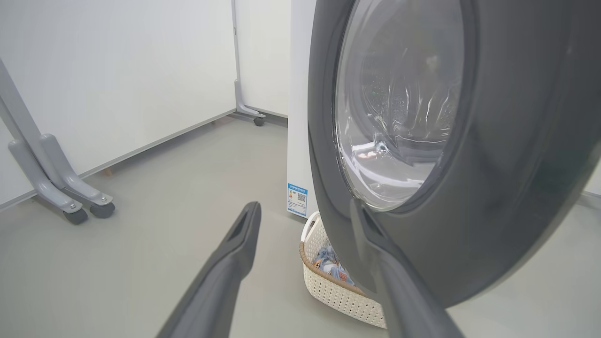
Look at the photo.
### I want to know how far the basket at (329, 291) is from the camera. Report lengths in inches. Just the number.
18.5

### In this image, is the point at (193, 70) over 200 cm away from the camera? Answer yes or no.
no

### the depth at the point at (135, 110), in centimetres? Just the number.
86.1

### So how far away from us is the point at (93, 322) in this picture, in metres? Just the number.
0.472

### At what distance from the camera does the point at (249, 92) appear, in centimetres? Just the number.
126.2

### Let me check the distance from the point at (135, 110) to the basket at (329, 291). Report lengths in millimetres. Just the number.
900

